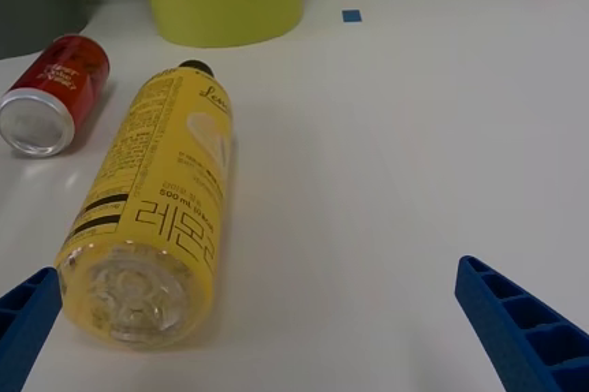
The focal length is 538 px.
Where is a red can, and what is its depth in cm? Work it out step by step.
Position in the image: (55, 96)
Edge pixels: (24, 74), (86, 118)
Size in pixels = √((86 - 24)² + (118 - 74)²) = 76 px
Actual size ≈ 5.2 cm
Distance from the camera = focal length · actual size / size in pixels = 538 · 5.2 / 76 = 36.8 cm
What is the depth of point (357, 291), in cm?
24.9
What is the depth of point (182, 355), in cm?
22.6
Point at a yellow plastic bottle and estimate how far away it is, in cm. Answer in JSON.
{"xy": [159, 203], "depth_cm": 21.5}
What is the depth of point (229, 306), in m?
0.247
